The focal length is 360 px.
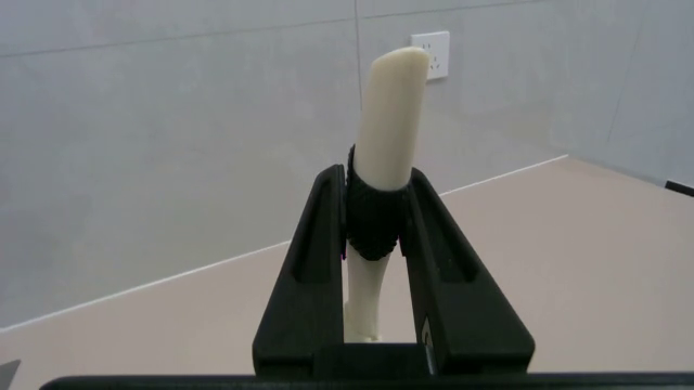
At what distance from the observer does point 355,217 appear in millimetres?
98

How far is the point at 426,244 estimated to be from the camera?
8.3 centimetres

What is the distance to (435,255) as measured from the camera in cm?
8.3

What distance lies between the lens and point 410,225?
9.5 cm
